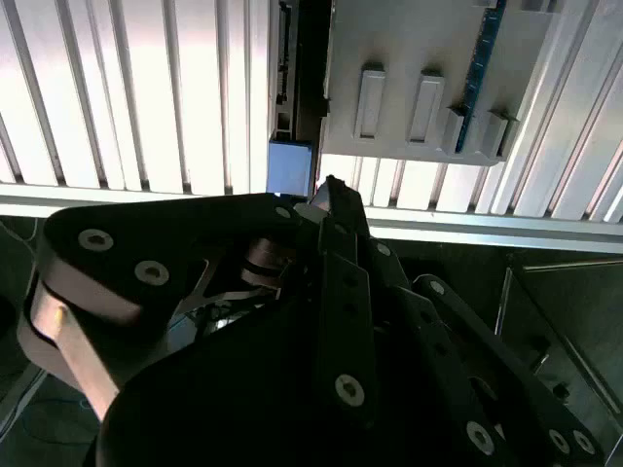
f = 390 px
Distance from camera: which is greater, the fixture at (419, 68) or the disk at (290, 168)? the fixture
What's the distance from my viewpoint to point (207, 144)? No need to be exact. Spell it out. thirteen inches
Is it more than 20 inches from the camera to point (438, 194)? no
